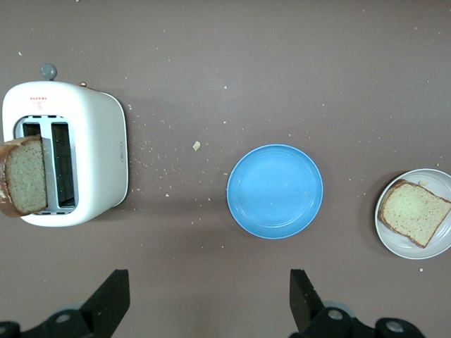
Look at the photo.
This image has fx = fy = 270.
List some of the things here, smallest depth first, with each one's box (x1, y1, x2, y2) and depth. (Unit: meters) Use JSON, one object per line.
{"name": "bread slice", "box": [0, 136, 47, 217], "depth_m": 0.365}
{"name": "white toaster", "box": [2, 80, 128, 227], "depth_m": 0.402}
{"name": "bread slice", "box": [378, 180, 451, 248], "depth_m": 0.576}
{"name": "blue plate", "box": [227, 144, 323, 239], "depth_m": 0.579}
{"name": "white plate", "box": [375, 169, 451, 259], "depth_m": 0.585}

